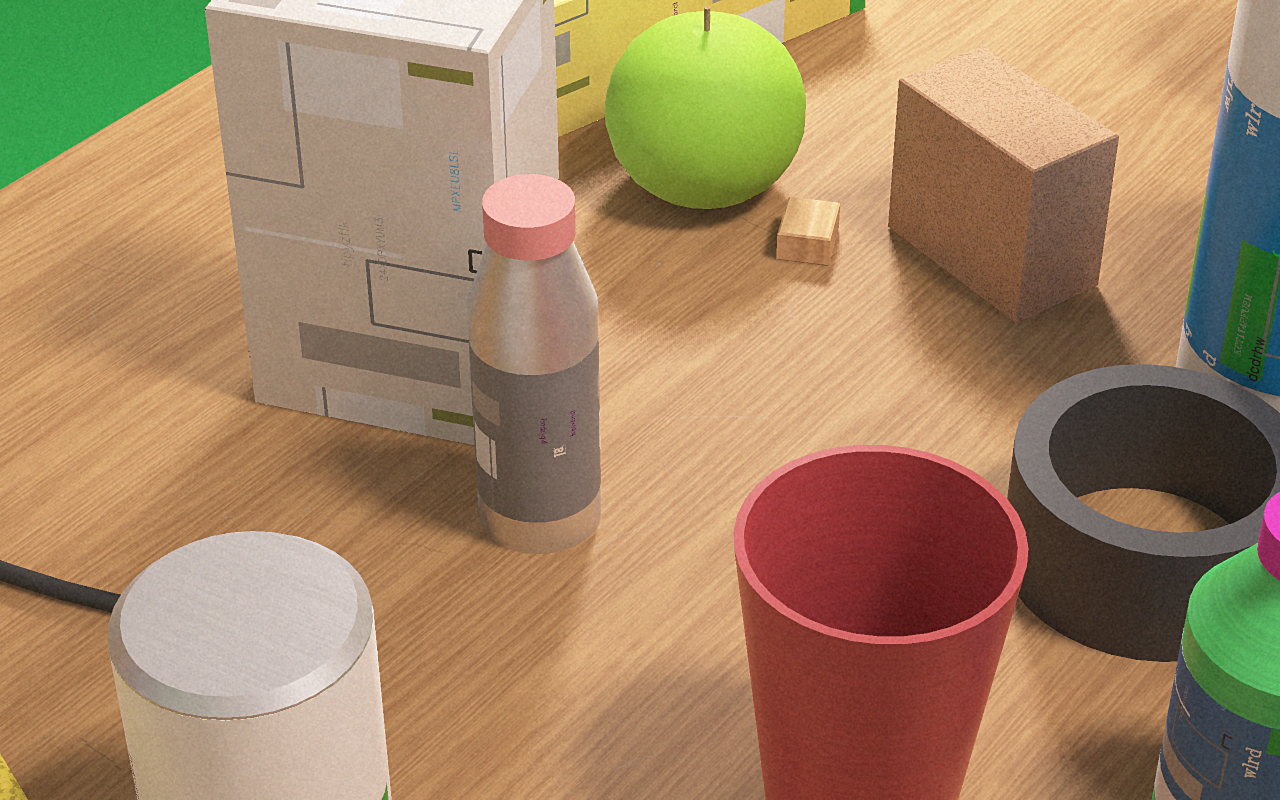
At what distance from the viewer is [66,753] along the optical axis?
81.3cm

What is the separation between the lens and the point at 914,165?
3.291 feet

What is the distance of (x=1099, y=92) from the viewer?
3.656 feet

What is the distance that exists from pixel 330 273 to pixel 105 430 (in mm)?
112

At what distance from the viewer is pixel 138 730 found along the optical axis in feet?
2.299

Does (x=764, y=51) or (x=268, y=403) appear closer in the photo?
(x=268, y=403)

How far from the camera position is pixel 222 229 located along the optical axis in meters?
1.036

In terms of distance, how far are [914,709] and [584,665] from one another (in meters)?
0.159

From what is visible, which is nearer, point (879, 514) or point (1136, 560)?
point (879, 514)

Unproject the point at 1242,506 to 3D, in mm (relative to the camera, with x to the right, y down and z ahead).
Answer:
(211, 37, 885)

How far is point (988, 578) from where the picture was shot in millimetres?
751

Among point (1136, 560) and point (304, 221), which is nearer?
point (1136, 560)

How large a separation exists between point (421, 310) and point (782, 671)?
9.34 inches

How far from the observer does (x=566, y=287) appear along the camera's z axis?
0.823 m

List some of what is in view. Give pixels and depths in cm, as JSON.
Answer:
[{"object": "block", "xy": [808, 231], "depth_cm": 101.1}, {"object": "box", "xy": [1001, 182], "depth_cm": 95.9}]

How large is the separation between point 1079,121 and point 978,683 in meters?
0.313

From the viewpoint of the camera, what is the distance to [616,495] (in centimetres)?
90.9

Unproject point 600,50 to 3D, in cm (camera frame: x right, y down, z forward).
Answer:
(-1.7, -14.9, 107.5)
